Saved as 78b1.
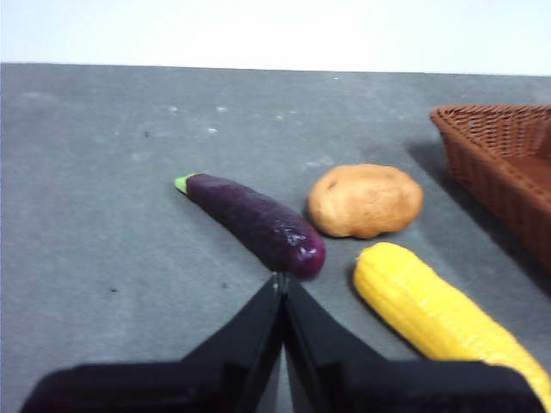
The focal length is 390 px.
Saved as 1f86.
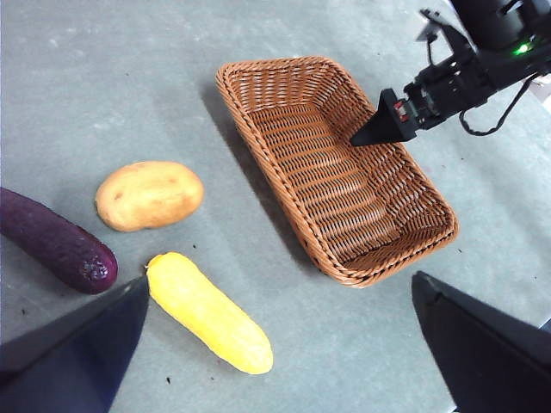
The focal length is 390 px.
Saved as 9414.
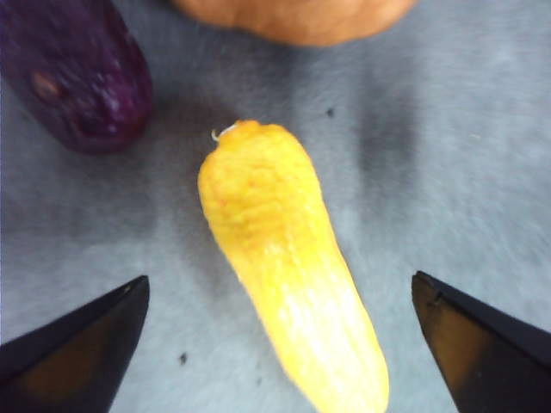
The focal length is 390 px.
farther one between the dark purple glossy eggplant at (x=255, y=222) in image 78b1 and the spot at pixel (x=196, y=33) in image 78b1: The spot at pixel (x=196, y=33) in image 78b1
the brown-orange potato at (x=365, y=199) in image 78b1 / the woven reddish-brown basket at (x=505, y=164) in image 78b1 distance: 12.9 cm
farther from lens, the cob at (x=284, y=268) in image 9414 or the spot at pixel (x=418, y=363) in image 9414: The spot at pixel (x=418, y=363) in image 9414
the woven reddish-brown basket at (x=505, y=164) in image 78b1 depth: 33.3 cm
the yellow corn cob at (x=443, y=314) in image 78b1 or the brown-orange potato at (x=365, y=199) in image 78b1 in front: The yellow corn cob
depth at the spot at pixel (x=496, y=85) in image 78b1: 77.1 cm
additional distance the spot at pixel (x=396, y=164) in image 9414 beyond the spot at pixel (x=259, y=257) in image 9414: 5.3 cm
